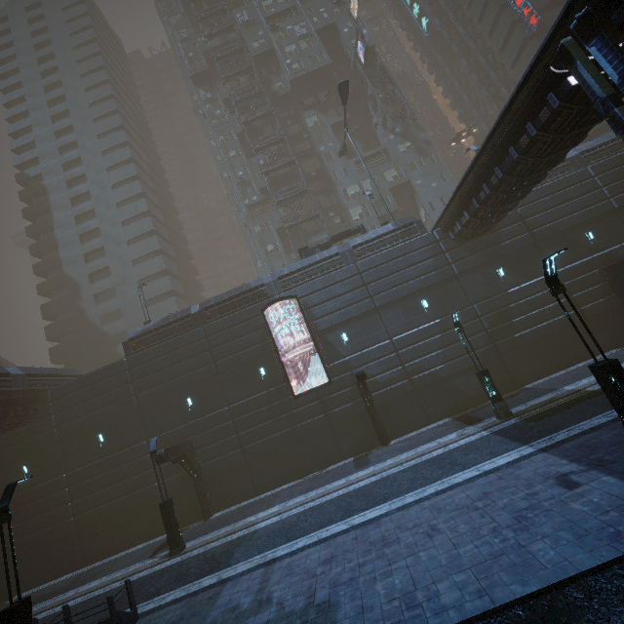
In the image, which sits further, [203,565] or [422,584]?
[203,565]

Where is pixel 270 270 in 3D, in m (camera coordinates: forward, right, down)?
(38.34, -5.09, -5.09)

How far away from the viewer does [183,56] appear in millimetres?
44219

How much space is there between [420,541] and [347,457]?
40.3ft

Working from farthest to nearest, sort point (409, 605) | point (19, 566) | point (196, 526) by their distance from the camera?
point (19, 566) → point (196, 526) → point (409, 605)

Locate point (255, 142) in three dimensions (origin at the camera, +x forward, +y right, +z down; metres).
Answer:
(39.34, -7.07, -21.33)

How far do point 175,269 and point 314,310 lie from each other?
28.4 m

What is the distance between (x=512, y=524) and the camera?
7.61 metres

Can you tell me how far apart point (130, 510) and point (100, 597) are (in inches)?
284

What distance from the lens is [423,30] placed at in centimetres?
5231

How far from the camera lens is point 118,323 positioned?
38.5m

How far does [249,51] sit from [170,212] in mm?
25534

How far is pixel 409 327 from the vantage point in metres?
21.4

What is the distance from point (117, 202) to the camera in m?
42.3

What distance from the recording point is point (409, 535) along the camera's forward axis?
8.88m

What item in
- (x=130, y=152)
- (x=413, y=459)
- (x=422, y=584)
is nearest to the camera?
(x=422, y=584)

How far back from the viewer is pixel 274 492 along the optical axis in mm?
19125

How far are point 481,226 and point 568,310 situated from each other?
26.6ft

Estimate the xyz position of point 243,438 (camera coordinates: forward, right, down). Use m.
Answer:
(20.67, -4.55, 8.37)

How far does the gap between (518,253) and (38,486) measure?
120 ft

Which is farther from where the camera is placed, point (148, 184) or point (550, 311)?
point (148, 184)

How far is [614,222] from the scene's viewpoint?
21.7 meters

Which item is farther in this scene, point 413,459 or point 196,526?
point 196,526
